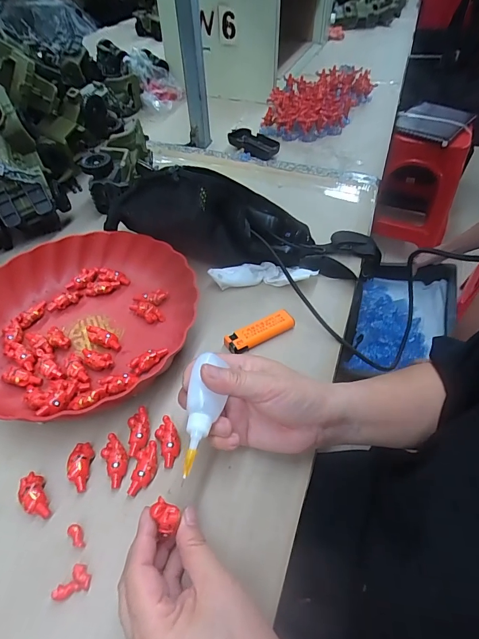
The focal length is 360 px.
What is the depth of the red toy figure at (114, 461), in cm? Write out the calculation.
Opposite edges: (111, 433), (117, 489)
Actual size ≈ 4.9 cm
Size in the image = sqrt((117 - 111)^2 + (489 - 433)^2) = 56 px
Distance from the camera = focal length * actual size / size in the image = 360 * 4.9 / 56 = 31.5 cm
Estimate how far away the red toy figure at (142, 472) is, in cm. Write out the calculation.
Opposite edges: (150, 440), (133, 497)
Actual size ≈ 5.0 cm
Size in the image = sqrt((150 - 133)^2 + (497 - 440)^2) = 59 px
Distance from the camera = focal length * actual size / size in the image = 360 * 5.0 / 59 = 30.5 cm
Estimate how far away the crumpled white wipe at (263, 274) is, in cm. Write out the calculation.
Opposite edges: (211, 278), (318, 272)
Actual size ≈ 13.3 cm
Size in the image = sqrt((318 - 211)^2 + (278 - 272)^2) = 107 px
Distance from the camera = focal length * actual size / size in the image = 360 * 13.3 / 107 = 44.7 cm
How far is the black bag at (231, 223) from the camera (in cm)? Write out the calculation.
Opposite edges: (135, 181), (377, 265)
Actual size ≈ 32.0 cm
Size in the image = sqrt((377 - 135)^2 + (265 - 181)^2) = 256 px
Distance from the camera = focal length * actual size / size in the image = 360 * 32.0 / 256 = 45.0 cm
